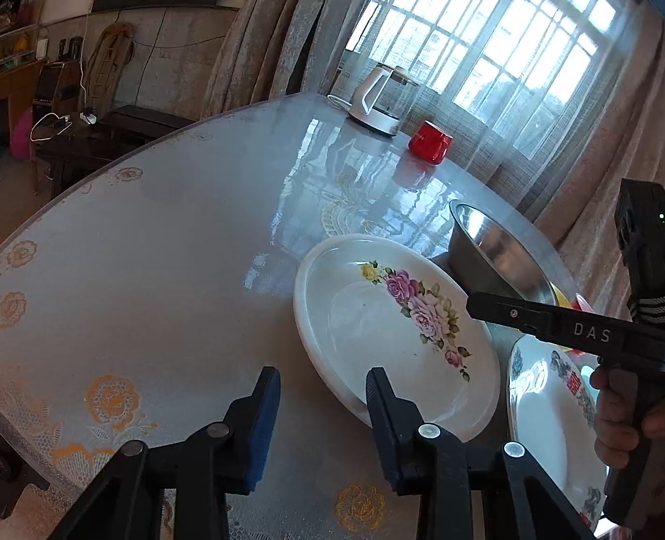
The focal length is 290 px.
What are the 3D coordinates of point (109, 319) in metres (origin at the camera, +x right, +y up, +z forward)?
(-0.115, -0.023, 0.117)

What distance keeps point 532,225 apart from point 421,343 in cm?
95.0

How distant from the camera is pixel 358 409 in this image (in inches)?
4.53

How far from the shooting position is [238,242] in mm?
195

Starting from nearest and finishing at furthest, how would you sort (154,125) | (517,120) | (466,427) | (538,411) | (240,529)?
(240,529) → (466,427) → (538,411) → (517,120) → (154,125)

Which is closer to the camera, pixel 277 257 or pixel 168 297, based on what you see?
pixel 168 297

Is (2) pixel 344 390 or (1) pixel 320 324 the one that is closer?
(2) pixel 344 390

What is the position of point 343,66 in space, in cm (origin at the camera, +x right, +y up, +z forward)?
(5.0, 78.8, 92.2)

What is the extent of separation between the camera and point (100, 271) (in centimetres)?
13.2

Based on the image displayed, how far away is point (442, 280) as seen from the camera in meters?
0.217

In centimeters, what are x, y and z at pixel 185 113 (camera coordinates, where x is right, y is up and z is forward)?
(-72.0, 80.9, 117.8)

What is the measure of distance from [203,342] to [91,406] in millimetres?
68

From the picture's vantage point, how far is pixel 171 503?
74mm

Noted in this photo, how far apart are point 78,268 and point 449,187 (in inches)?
24.71

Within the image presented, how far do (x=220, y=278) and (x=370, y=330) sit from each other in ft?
0.323

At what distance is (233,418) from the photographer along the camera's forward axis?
0.249ft

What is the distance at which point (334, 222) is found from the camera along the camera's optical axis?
0.869ft

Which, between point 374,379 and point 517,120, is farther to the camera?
point 517,120

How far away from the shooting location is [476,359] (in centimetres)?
18.2

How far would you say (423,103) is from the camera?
3.293 feet

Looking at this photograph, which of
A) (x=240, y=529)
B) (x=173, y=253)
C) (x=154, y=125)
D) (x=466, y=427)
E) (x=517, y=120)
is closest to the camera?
(x=240, y=529)

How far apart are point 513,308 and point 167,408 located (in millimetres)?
202

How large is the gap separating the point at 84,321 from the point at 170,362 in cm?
5.5
